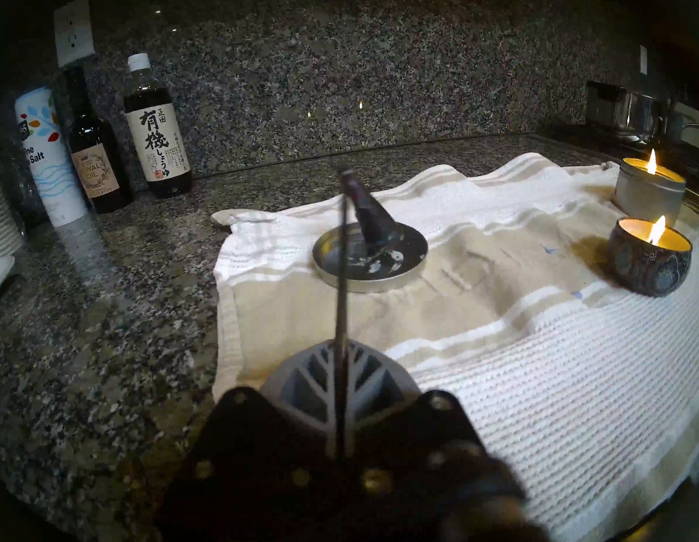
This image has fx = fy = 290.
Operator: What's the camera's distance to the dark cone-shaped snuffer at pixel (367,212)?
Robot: Somewhere near 18.8 cm.
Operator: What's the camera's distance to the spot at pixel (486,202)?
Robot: Somewhere near 28.2 cm.
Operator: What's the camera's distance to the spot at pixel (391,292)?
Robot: Somewhere near 17.7 cm.
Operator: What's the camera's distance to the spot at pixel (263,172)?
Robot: Somewhere near 47.1 cm.
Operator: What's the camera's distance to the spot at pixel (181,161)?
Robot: Somewhere near 38.5 cm.
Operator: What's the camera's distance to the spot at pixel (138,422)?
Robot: Somewhere near 11.2 cm.
